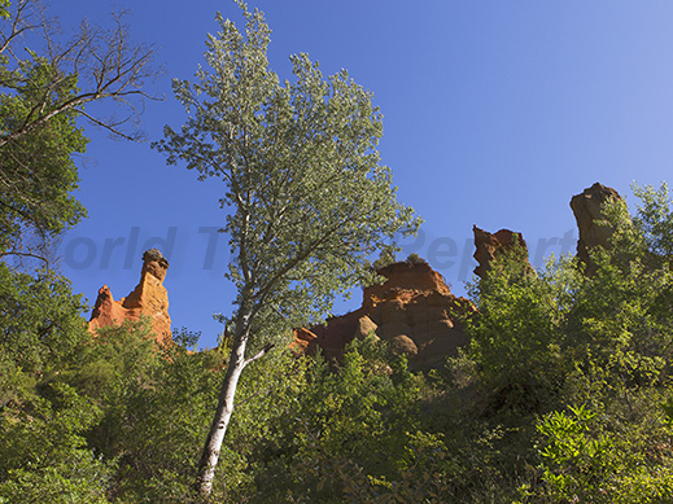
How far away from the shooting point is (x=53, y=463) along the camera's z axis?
994 centimetres

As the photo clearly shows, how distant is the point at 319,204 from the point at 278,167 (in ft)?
5.70

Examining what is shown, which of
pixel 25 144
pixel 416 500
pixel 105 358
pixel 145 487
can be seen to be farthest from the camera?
pixel 105 358

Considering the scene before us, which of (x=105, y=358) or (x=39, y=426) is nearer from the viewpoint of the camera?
(x=39, y=426)

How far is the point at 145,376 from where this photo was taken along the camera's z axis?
17765 mm

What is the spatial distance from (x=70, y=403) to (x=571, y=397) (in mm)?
14159

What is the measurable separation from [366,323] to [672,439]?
40.6 meters

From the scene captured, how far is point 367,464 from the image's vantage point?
12836 millimetres

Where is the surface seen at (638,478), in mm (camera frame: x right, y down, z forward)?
(4450, 3351, 6244)

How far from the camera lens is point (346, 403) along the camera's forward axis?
743 inches

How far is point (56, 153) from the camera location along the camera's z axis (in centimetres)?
1339

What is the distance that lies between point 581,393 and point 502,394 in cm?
552

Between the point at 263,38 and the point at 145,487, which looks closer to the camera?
the point at 145,487

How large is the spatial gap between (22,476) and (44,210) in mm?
6577

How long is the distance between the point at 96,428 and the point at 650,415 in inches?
684

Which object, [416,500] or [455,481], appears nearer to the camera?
[416,500]

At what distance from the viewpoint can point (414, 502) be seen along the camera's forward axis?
21.4ft

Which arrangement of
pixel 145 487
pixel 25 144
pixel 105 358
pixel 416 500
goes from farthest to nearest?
pixel 105 358 > pixel 25 144 > pixel 145 487 > pixel 416 500

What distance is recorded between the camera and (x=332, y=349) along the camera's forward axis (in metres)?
48.4

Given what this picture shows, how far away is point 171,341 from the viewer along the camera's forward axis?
63.5 ft

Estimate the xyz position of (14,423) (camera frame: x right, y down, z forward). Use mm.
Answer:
(-9775, 5193, 11825)

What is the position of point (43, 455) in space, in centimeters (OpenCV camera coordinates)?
(-756, 524, 1008)

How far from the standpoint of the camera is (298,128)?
12.5 metres
